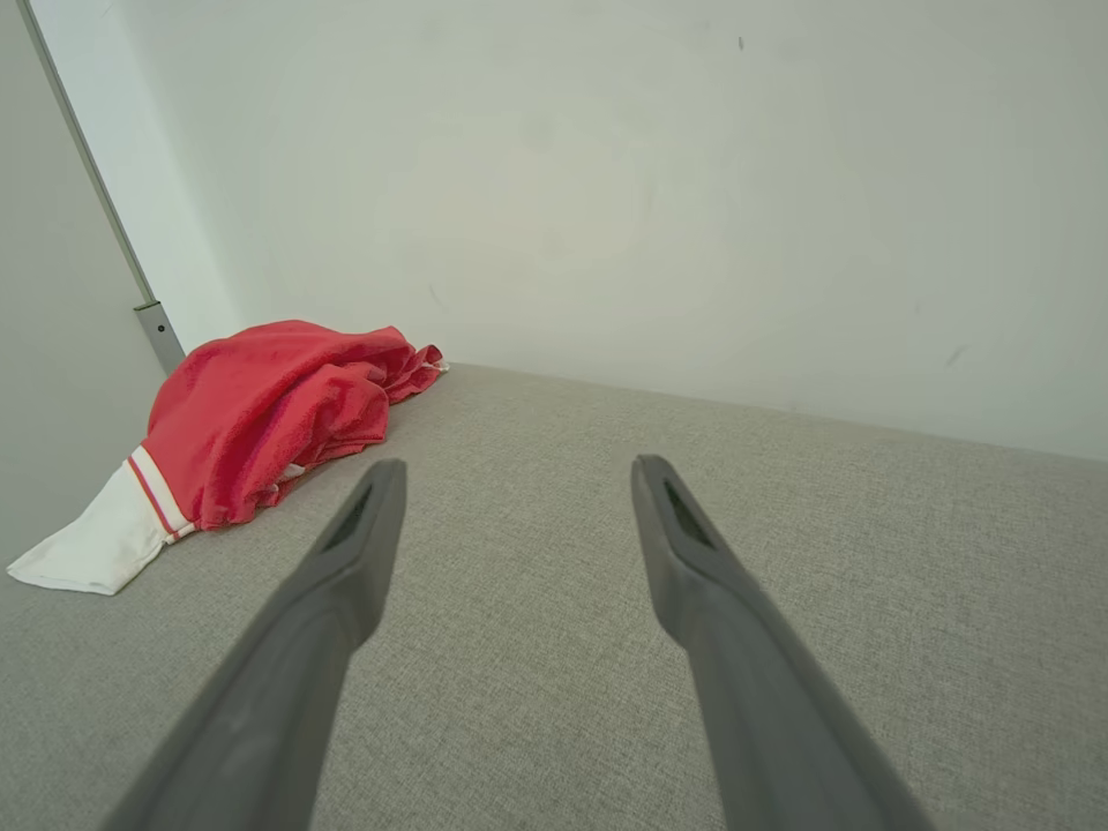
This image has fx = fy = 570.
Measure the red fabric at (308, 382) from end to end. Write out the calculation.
Actual span ≈ 21.0 cm
Edges: (161, 471), (396, 330)
Apparent span = √((396 - 161)² + (471 - 330)²) = 274 px
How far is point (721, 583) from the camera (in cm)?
8.1
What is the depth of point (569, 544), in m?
0.287
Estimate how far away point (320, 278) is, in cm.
88.6
